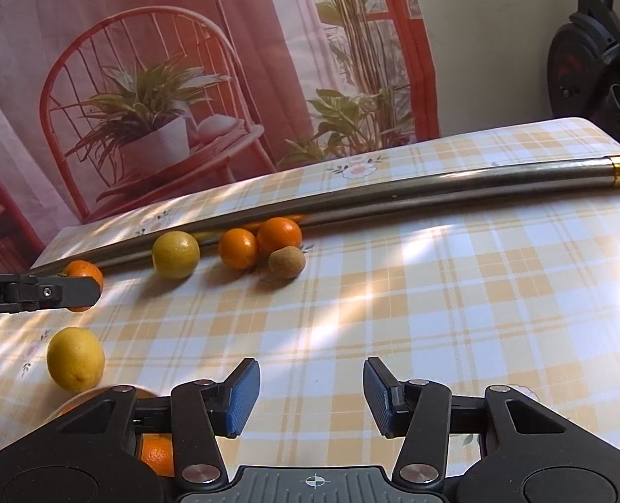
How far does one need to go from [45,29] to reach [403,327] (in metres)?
0.747

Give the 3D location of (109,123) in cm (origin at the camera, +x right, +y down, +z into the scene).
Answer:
(-38.4, -25.3, 61.2)

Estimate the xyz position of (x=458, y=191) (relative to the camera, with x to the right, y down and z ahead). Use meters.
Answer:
(0.129, -0.054, 0.302)

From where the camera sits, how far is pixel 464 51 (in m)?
1.096

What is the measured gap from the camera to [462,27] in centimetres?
104.6

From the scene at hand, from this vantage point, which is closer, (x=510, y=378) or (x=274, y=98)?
(x=510, y=378)

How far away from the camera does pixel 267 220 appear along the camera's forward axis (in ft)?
1.074

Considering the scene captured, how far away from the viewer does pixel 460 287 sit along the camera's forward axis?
246mm

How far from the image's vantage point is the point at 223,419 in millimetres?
91

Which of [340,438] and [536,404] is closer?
[536,404]

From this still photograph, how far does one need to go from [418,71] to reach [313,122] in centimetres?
32.1

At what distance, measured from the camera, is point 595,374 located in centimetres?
16.1

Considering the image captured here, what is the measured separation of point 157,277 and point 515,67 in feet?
4.441

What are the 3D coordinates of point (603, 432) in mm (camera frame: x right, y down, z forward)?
(159, 94, 134)

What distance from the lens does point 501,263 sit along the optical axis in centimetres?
24.9

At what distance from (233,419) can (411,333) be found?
16.2cm

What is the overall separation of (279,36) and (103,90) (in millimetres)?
369

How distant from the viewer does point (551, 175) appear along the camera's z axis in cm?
27.6

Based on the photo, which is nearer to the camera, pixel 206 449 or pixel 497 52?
pixel 206 449

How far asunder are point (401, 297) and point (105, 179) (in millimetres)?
653

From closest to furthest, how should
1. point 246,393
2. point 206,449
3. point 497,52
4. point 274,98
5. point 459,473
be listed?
point 206,449
point 246,393
point 459,473
point 274,98
point 497,52

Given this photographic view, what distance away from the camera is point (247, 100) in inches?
28.78

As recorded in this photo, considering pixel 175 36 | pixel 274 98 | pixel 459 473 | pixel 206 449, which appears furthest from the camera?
pixel 274 98
